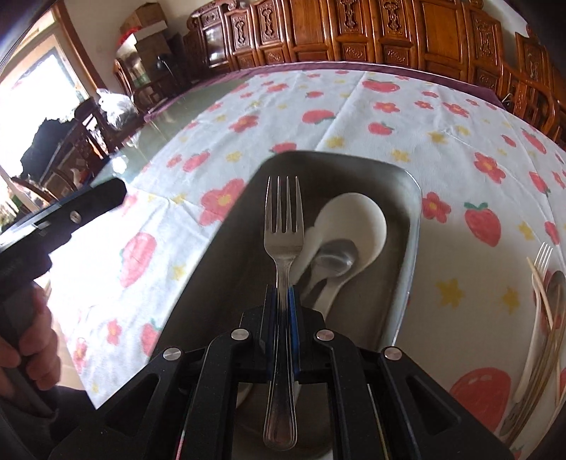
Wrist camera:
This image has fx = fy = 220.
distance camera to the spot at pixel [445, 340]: 11.1 centimetres
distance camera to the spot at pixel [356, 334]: 13.2 centimetres
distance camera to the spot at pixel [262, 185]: 16.9 centimetres
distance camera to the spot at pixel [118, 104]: 108.9 centimetres
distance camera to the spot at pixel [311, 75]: 42.2 centimetres
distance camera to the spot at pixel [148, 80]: 109.3 centimetres
